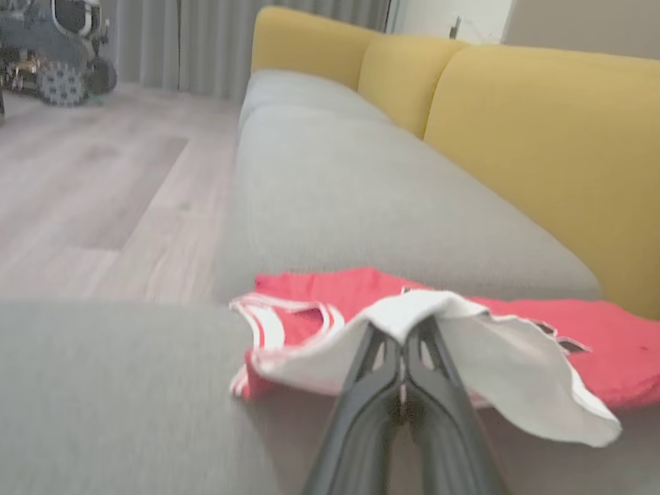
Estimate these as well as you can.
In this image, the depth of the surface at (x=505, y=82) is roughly 1.05 m.
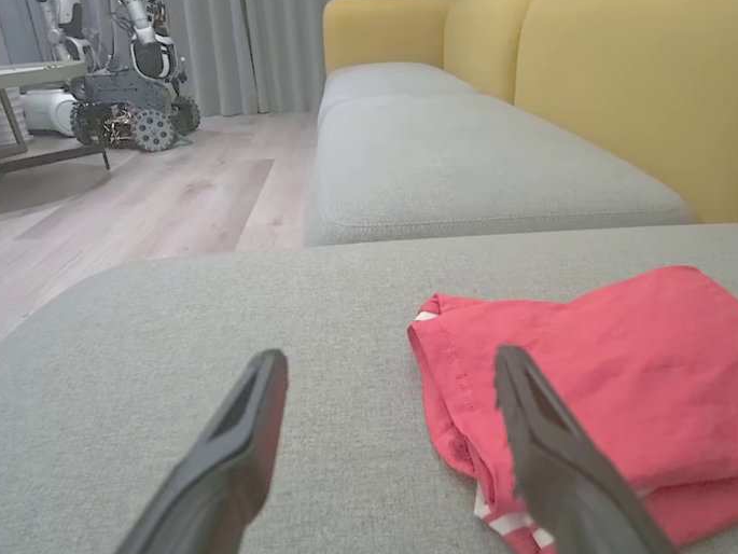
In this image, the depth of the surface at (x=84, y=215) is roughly 1.85 m.
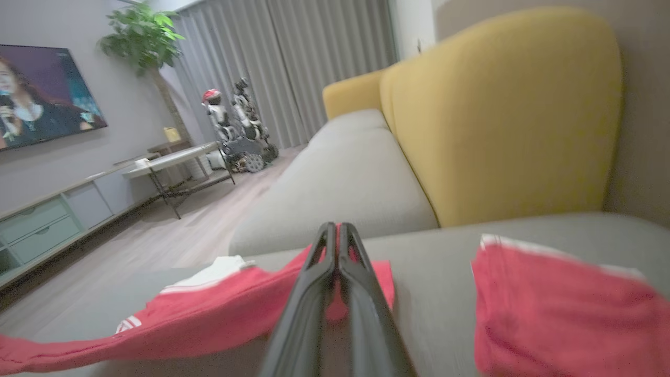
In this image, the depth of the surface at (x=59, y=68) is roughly 2.03 m.
